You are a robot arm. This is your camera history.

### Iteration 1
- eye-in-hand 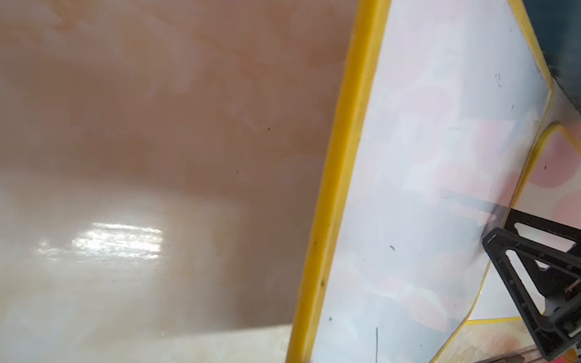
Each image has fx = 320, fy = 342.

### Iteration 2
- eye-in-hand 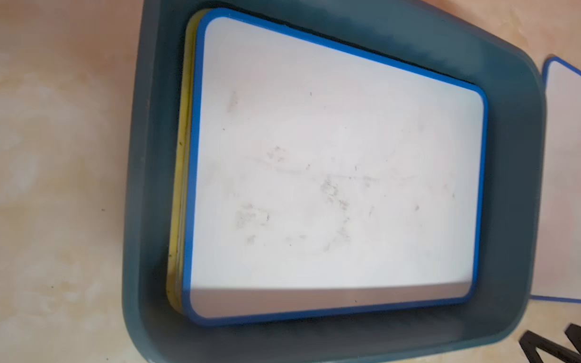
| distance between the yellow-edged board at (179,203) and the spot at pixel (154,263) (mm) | 40 |
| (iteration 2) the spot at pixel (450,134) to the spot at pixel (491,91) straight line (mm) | 66 |

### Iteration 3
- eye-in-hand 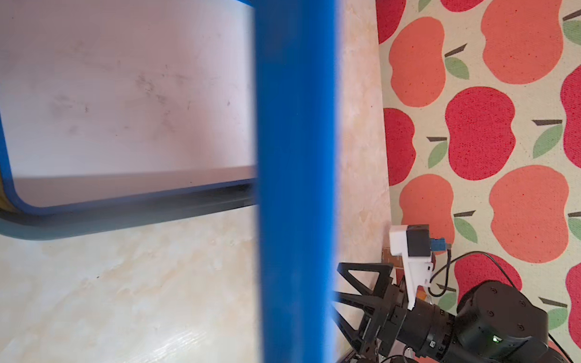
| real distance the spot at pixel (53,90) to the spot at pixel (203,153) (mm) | 136 |
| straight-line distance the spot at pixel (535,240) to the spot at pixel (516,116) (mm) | 240 |
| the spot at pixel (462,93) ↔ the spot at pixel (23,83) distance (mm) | 753 |

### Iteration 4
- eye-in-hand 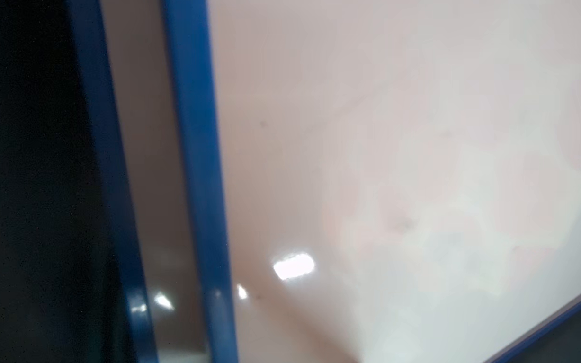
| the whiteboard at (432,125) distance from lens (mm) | 61 |
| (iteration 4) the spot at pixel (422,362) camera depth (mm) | 98 |
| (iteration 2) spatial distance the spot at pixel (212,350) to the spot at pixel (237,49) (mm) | 192 |
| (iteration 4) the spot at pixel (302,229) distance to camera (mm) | 63 |
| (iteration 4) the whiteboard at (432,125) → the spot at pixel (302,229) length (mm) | 31 |
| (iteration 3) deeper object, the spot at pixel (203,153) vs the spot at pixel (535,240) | spot at pixel (535,240) |
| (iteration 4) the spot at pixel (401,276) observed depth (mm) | 78 |
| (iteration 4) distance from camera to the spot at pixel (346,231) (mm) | 66 |
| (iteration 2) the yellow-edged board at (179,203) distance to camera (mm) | 218 |
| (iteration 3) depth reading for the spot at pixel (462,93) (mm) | 713 |
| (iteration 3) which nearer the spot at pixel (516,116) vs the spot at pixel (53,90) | spot at pixel (53,90) |
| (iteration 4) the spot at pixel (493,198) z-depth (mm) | 76 |
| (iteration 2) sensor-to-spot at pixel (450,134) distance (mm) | 319 |
